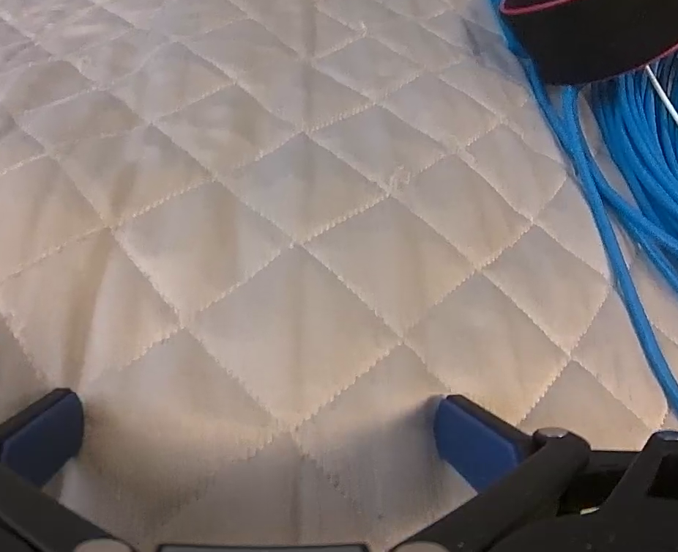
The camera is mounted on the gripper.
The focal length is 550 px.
- Report the depth value at the spot at (349, 128). No need to be exact.
- Approximately 231 millimeters.
- Of the spot at (602, 142) and the spot at (216, 195), which has the smaller depth?
- It's the spot at (216, 195).
- Depth comparison between the spot at (433, 97) and the spot at (154, 305): which is farther?
- The spot at (433, 97) is farther.
- What's the distance to the spot at (259, 371) from the camera position? No need to be exact.
- I'd estimate 156 millimeters.
- In this picture, how far from the camera is the spot at (4, 235)? No need to be exact.
- 164 millimeters from the camera.
- The spot at (4, 235) is how far from the spot at (216, 195)? No need to be exact.
- Around 78 millimeters, point to point.
- distance from the spot at (349, 128) to the spot at (602, 142)? No need to be exact.
- Around 149 millimeters.
